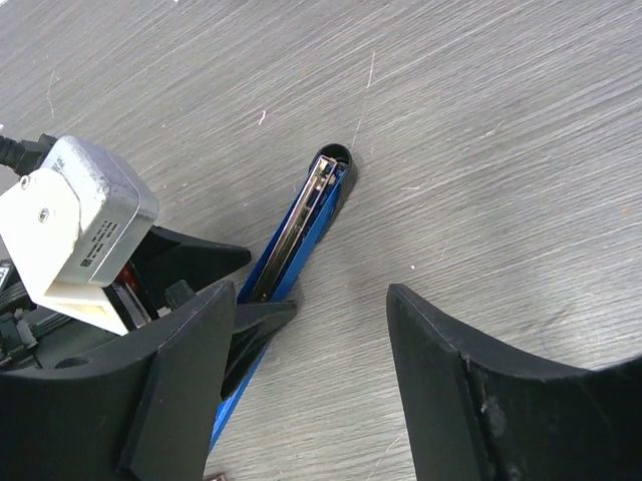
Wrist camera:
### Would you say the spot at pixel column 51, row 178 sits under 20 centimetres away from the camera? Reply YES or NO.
YES.

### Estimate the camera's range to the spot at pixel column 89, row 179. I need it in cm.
Approximately 12.9 centimetres.

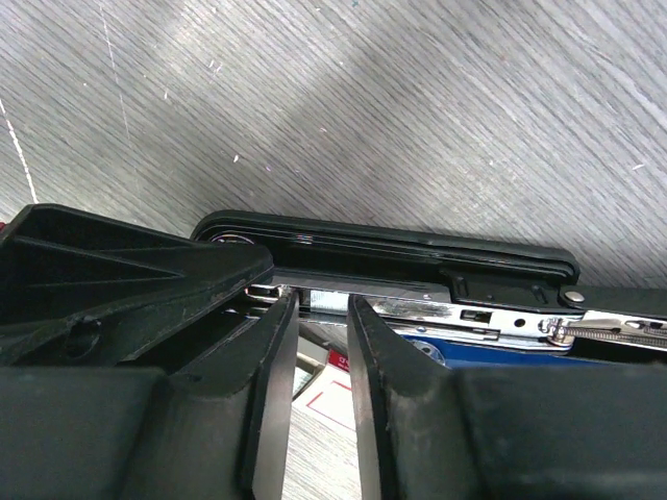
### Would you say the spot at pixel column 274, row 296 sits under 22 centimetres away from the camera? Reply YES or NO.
YES.

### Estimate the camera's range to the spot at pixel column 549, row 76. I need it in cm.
Approximately 13.2 centimetres.

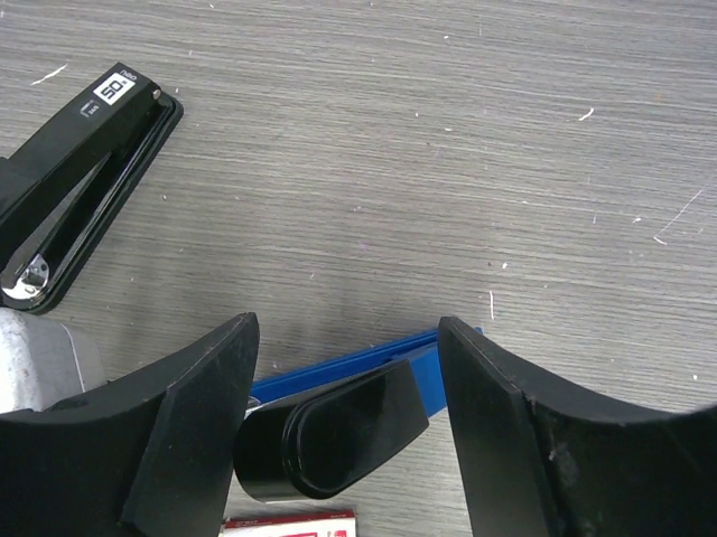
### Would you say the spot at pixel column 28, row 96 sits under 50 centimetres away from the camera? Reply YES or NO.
YES.

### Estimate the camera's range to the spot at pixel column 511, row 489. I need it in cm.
Approximately 8.3 centimetres.

